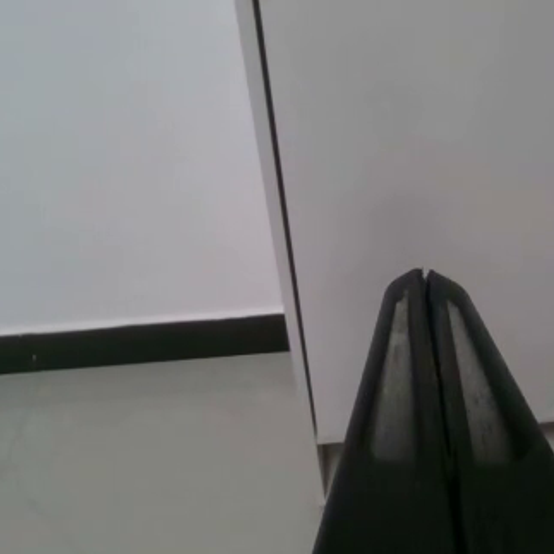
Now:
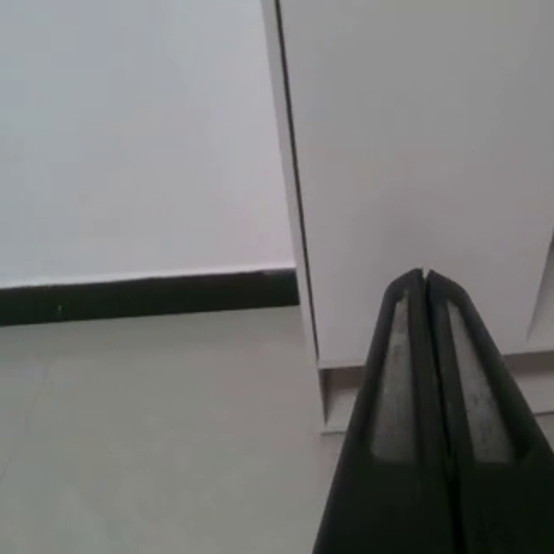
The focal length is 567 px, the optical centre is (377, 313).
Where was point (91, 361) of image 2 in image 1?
[68, 416]
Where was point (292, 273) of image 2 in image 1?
[281, 315]
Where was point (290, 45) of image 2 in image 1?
[273, 103]
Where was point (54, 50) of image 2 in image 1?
[16, 86]
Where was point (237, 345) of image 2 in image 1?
[227, 398]
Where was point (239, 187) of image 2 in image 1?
[228, 230]
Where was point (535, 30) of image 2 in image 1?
out of view
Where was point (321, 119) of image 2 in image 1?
[313, 186]
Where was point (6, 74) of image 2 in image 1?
out of view
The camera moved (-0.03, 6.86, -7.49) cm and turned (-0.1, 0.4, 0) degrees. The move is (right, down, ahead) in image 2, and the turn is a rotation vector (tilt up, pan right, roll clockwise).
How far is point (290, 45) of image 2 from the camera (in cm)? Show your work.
Same point in image 1: (273, 103)
Lens distortion: small
Without the rotation = (273, 103) rotated by (0.1, -0.4, 0) degrees = (269, 102)
Parallax in y = 102 - 45 = 57 px
Pixels from centre = 102 - 313 = -211 px
Depth = (focal length * move down - pixels from centre * move ahead) / parallax = (567 * 6.86 - (-211) * (-7.49)) / 57 = (3889.62 - 1580.39) / 57 = 2309.23 / 57 = 40.5 cm
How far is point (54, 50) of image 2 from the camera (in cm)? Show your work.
Same point in image 1: (16, 86)
Lens distortion: small
Without the rotation = (16, 86) rotated by (0.1, -0.4, 0) degrees = (10, 84)
Parallax in x = 10 - 54 = -44 px
Pixels from centre = 10 - 377 = -367 px
Depth = (focal length * move right - pixels from centre * move ahead) / parallax = (567 * (-0.03) - (-367) * (-7.49)) / (-44) = (-17.01 - 2748.83) / (-44) = -2765.84 / (-44) = 62.9 cm
